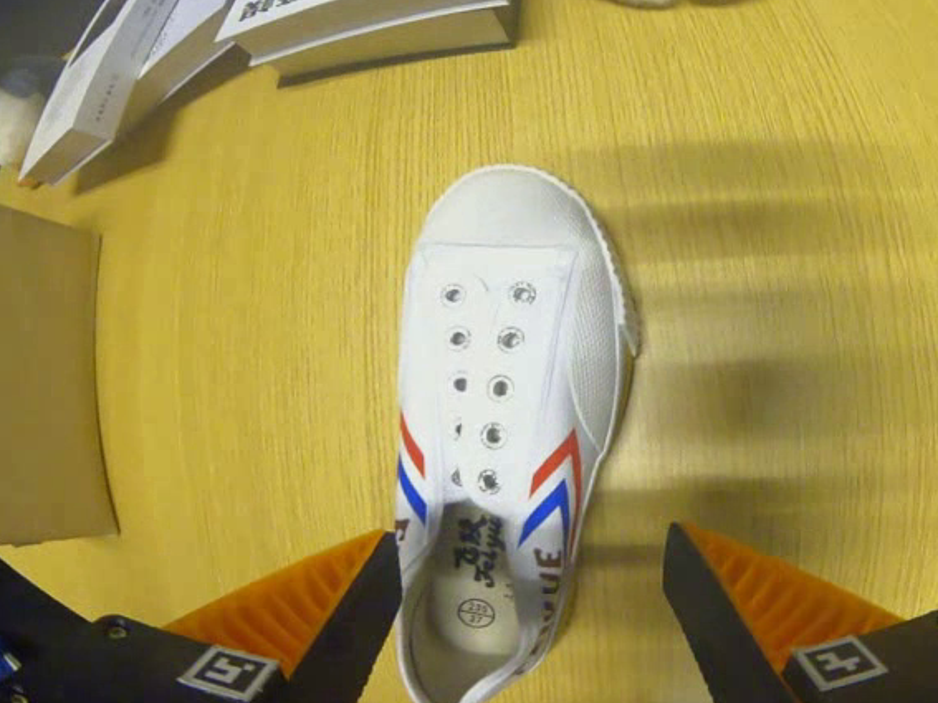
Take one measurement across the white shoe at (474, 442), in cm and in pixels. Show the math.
True span ≈ 7.4 cm
Edges: (399, 440), (607, 447)
Span in pixels = sqrt((607 - 399)^2 + (447 - 440)^2) = 208 px
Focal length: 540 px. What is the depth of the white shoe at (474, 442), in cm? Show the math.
Distance = focal length * true span / span in pixels = 540 * 7.4 / 208 = 19.2 cm
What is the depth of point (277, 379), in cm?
27.0
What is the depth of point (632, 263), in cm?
23.6
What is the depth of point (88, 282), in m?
0.325
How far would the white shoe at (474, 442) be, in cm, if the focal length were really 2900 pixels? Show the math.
Distance = focal length * true span / span in pixels = 2900 * 7.4 / 208 = 103.2 cm
